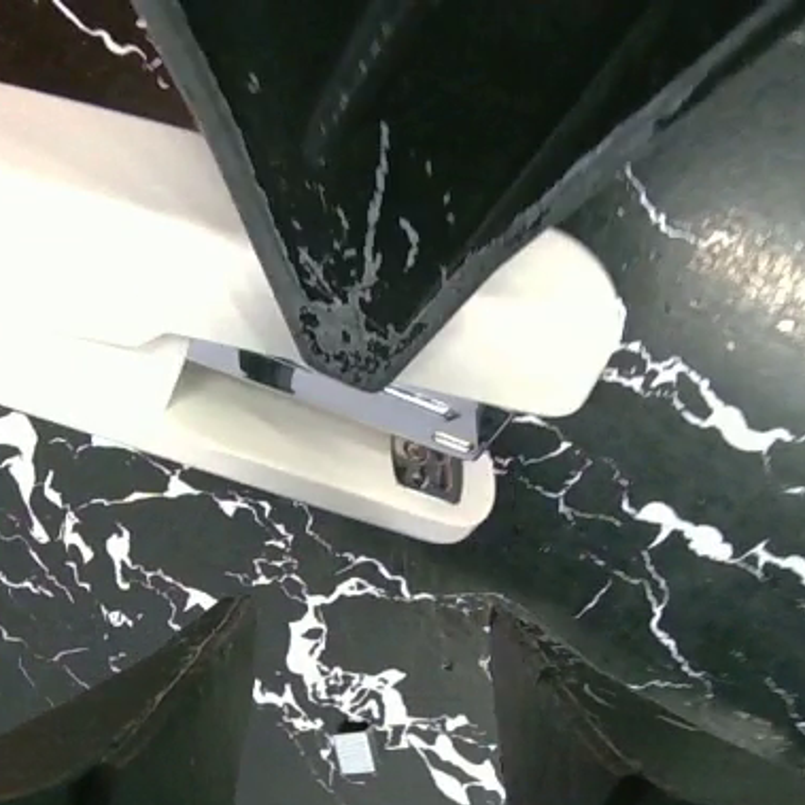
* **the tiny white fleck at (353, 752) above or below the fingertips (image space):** Below
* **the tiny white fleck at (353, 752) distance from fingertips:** 0.148 meters
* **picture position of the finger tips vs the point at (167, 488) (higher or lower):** Lower
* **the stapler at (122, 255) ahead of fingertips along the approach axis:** 0.013 meters
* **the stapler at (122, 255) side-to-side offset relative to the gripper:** Left by 0.031 meters
